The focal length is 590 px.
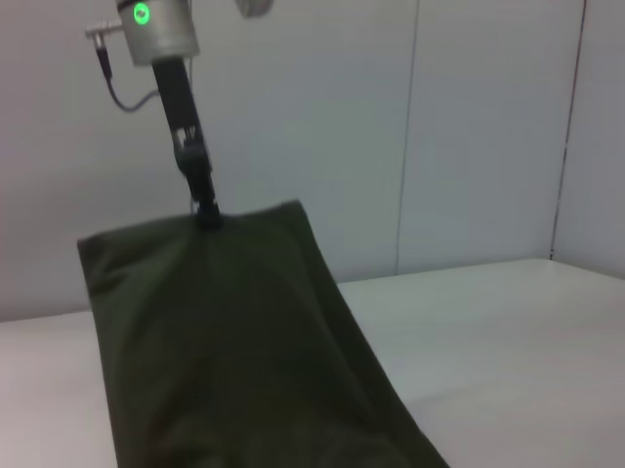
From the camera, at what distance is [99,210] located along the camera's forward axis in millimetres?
842

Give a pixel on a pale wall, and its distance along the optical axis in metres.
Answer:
(469, 128), 1.098 metres

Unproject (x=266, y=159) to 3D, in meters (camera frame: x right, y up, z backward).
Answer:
(-0.082, 0.121, -0.934)

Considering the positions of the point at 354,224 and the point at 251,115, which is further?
the point at 354,224

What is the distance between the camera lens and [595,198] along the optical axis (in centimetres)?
115.6

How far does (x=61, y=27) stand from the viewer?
0.768 meters

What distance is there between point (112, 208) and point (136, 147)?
0.093 metres

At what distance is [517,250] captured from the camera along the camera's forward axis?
122.6 centimetres

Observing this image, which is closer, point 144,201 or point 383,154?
point 144,201

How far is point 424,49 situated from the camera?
1.016 meters

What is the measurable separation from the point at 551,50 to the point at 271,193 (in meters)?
0.621

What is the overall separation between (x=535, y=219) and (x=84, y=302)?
876mm

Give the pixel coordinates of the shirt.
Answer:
(226, 332)

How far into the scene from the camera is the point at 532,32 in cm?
111.2

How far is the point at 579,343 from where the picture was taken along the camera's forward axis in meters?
0.774

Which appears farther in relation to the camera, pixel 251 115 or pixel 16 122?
pixel 251 115

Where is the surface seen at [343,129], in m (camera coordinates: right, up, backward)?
(0.042, 0.178, -0.983)

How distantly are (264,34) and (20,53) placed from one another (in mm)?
332

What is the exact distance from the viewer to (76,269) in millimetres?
846
